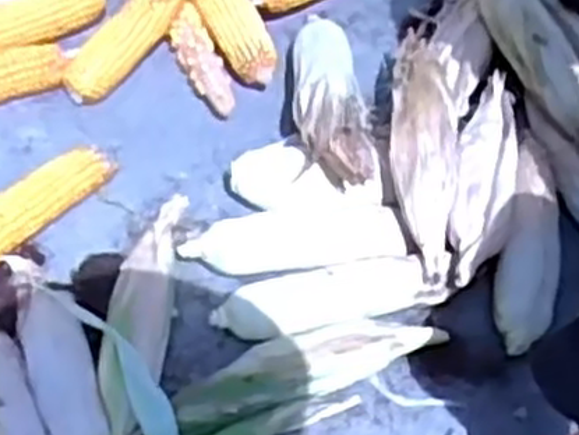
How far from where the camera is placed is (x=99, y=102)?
40.71 inches

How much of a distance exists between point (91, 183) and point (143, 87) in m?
0.141

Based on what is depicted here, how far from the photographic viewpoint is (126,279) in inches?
34.39

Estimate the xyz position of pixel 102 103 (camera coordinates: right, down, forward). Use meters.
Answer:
(-0.192, -0.117, 1.034)

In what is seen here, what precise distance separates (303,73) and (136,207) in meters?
0.204

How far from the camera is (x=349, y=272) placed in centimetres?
88.7

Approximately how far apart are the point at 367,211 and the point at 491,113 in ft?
0.502

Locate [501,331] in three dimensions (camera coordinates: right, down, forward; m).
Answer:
(0.179, 0.097, 0.864)

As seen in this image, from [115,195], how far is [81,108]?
0.117 meters

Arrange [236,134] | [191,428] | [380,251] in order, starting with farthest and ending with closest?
[236,134], [380,251], [191,428]

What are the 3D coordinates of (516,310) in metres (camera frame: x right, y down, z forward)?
(0.190, 0.078, 0.855)

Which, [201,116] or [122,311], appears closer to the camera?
[122,311]

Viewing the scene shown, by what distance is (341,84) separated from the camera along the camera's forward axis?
94.4 centimetres

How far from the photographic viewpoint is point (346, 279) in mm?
884

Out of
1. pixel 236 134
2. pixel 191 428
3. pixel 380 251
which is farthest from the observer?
pixel 236 134

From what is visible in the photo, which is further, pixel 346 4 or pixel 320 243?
pixel 346 4

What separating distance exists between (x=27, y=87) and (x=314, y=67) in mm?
295

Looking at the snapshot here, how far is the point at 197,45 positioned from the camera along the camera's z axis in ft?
3.401

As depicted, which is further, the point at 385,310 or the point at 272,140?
the point at 272,140

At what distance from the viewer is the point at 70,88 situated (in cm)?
102.1

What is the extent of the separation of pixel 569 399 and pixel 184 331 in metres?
0.370

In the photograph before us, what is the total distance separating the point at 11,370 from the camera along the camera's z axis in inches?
32.11

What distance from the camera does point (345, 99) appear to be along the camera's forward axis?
93.3cm
